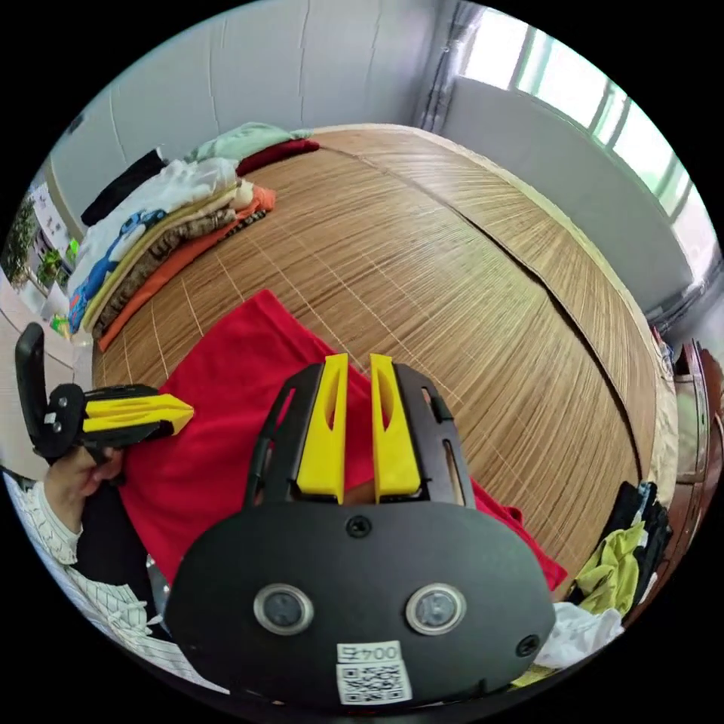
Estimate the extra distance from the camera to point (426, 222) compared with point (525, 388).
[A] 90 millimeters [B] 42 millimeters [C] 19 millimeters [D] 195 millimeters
[A]
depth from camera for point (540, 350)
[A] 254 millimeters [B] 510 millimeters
[A]
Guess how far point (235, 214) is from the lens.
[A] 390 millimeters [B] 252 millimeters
[B]
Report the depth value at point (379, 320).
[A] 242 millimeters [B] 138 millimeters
[A]
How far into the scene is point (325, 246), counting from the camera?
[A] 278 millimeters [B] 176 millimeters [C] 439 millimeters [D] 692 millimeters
[A]
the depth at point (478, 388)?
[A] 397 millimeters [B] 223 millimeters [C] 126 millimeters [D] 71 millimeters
[B]
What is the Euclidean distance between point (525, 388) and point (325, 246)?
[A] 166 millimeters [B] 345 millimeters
[B]
